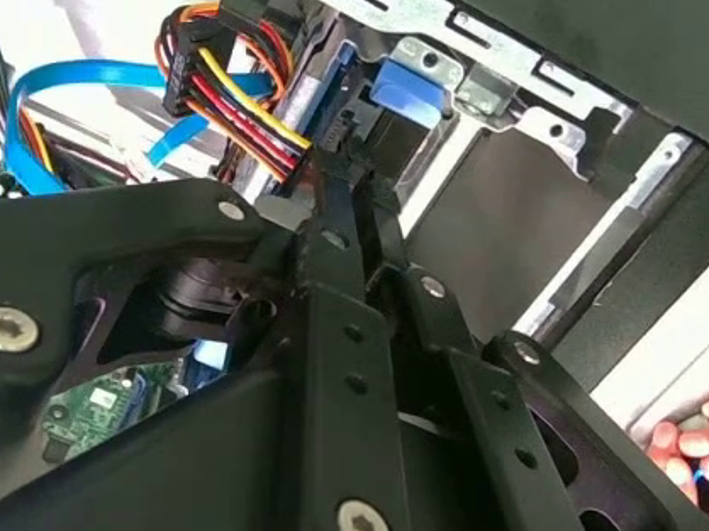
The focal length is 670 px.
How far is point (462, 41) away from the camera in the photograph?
0.143 meters

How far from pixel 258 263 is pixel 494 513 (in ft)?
0.184

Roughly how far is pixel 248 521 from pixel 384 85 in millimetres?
111

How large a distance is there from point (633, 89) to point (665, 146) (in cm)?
2.1

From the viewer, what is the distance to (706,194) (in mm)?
159

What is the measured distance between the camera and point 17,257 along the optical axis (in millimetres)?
78

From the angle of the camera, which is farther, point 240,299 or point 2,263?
point 240,299

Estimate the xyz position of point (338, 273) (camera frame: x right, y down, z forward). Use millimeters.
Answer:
(-3, 1, 112)

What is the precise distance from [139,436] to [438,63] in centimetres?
11.4

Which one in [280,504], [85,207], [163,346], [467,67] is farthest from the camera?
[467,67]

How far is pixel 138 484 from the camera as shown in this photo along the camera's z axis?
2.62 inches

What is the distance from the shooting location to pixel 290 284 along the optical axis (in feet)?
0.359

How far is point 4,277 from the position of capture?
75 millimetres

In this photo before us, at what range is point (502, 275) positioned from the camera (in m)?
0.233

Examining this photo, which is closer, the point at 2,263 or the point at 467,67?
the point at 2,263

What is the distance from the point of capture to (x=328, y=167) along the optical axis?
0.502 feet

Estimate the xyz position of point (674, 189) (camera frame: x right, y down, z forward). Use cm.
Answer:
(7.4, -1.8, 16.2)

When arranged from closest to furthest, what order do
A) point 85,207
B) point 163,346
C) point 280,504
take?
point 280,504 < point 85,207 < point 163,346

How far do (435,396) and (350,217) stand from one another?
4.3 cm

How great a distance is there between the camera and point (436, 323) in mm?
118

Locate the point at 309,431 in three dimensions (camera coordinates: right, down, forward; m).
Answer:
(-0.005, 0.018, 0.074)

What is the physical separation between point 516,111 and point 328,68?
1.85 inches

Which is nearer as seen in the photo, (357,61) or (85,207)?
(85,207)
